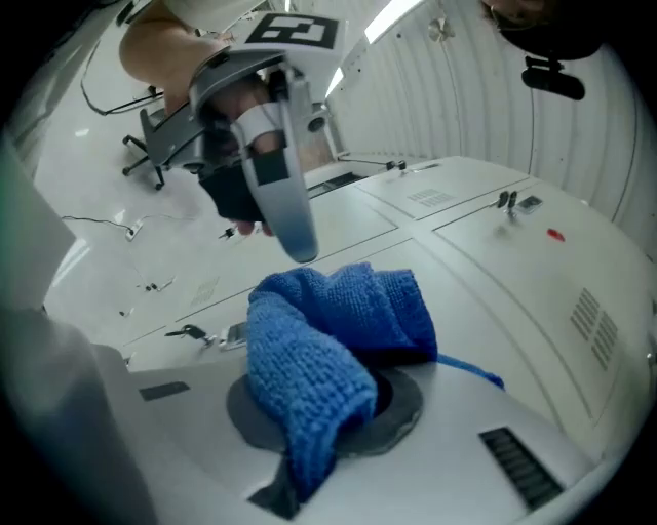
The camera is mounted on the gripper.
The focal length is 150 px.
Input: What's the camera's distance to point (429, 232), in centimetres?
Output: 17.3
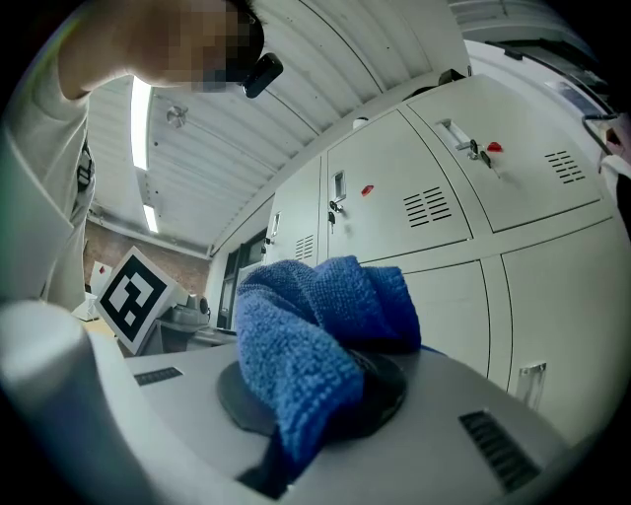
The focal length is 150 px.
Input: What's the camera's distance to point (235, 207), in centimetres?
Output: 245.3
